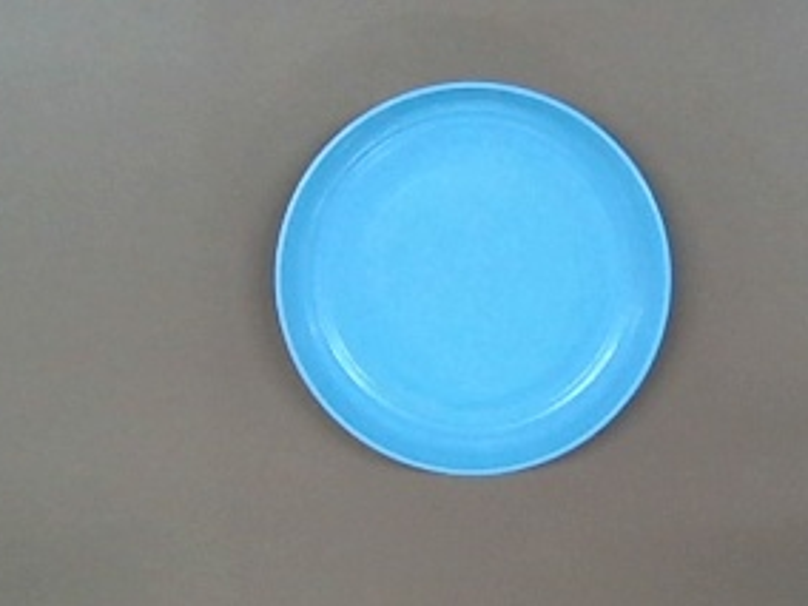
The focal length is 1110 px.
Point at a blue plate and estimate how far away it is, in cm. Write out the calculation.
Location: (473, 268)
Opposite edges: (277, 278), (670, 278)
Size in pixels = 670 - 277 = 393 px
Actual size ~ 19.7 cm
Depth = focal length * actual size / size in pixels = 1110 * 19.7 / 393 = 55.6 cm
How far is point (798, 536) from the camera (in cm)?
59.3
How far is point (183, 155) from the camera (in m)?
0.563
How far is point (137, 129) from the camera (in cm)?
56.1
